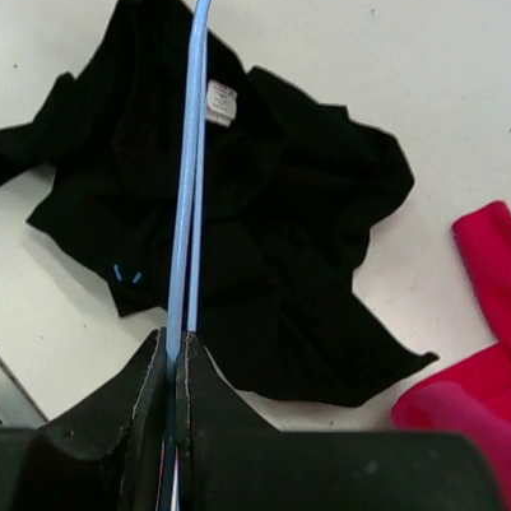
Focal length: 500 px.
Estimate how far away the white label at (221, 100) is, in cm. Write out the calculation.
Real size ≈ 3.6 cm
Edge pixels: (220, 123), (222, 84)
Size in the image = √((222 - 220)² + (123 - 84)²) = 39 px
Depth = focal length × real size / size in the image = 500 × 3.6 / 39 = 46.2 cm
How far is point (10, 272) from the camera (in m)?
0.457
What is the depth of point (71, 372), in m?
0.410
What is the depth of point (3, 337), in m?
0.429
